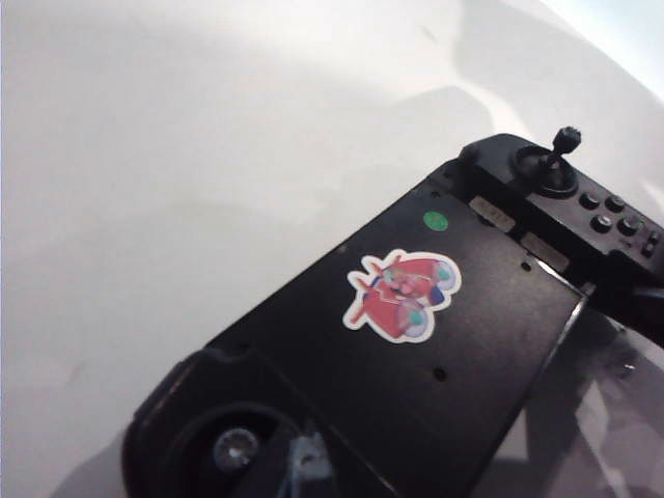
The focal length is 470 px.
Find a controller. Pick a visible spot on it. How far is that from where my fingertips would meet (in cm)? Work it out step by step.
Where the fingertips would meet: at (294, 439), depth ≈ 9.5 cm
Controller: at (379, 378), depth ≈ 14.2 cm
Ahead = object depth - fingertip depth = 14.2 - 9.5 = 4.7 cm
Right of the fingertips ≈ 2.1 cm
Down from the fingertips ≈ 0.1 cm
Total distance = √(ahead² + right² + down²) = √(4.7² + 2.1² + 0.1²) = 5.1 cm
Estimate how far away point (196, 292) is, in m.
0.170
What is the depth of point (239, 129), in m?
0.217
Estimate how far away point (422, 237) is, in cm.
18.0
